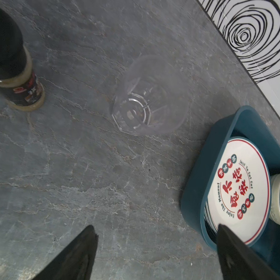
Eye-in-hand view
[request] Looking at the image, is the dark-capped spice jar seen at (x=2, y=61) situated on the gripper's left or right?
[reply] Left, judging by the image.
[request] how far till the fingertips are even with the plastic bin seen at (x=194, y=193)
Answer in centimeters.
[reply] 12.3 cm or so.
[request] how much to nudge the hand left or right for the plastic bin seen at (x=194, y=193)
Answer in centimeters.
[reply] Should be 5.9 cm to the right.
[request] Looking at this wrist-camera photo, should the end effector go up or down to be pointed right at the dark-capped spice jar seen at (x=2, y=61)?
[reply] It has to go up to point at the dark-capped spice jar seen at (x=2, y=61).
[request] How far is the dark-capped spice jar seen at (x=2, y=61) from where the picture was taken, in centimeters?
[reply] Estimated at 10.2 cm.
